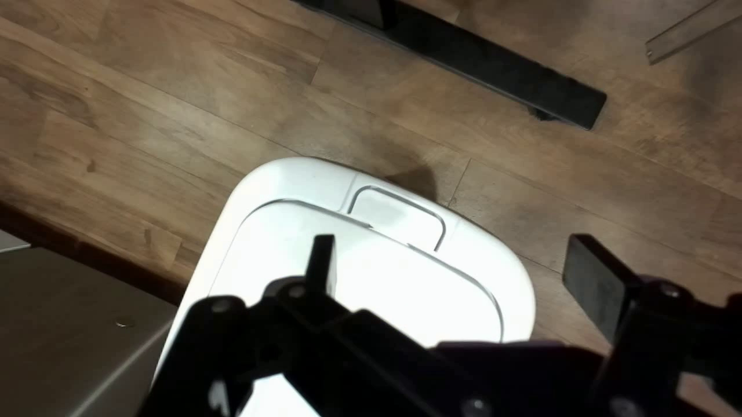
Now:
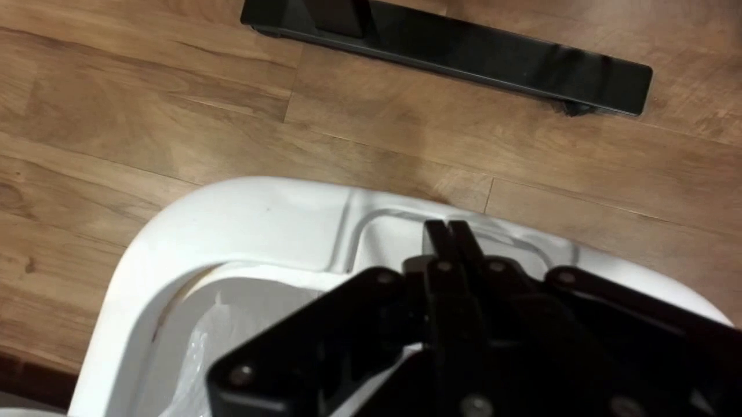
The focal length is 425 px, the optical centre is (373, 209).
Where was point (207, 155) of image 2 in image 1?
[244, 101]
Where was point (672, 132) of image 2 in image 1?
[616, 146]
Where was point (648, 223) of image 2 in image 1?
[581, 214]
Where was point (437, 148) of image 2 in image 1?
[430, 127]
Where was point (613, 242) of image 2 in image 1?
[552, 224]
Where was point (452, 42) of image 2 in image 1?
[456, 45]
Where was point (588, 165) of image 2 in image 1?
[545, 161]
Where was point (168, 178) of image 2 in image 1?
[210, 114]
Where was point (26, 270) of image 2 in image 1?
[88, 169]
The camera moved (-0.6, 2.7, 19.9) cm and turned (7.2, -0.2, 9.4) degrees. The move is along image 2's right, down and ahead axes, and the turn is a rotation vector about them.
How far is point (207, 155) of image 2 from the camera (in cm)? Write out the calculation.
In image 1: (244, 101)
Lens distortion: small
With the camera's turn undone = (244, 101) rotated by (-7.2, 0.2, -9.4) degrees = (237, 178)
Disparity in x = 237 - 207 = 30 px
Pixels from centre = 237 - 373 = -136 px
Depth = (focal length * move right - pixels from centre * move ahead) / disparity = (425 * (-0.6) - (-136) * 19.9) / 30 = (-255 - (-2706.4)) / 30 = 2451.4 / 30 = 81.7 cm
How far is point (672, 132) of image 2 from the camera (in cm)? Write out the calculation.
In image 1: (616, 146)
Lens distortion: small
With the camera's turn undone = (616, 146) rotated by (-7.2, 0.2, -9.4) degrees = (605, 161)
Disparity in x = 605 - 672 = -67 px
Pixels from centre = 605 - 373 = 232 px
Depth = (focal length * move right - pixels from centre * move ahead) / disparity = (425 * (-0.6) - 232 * 19.9) / (-67) = (-255 - 4616.8) / (-67) = -4871.8 / (-67) = 72.7 cm
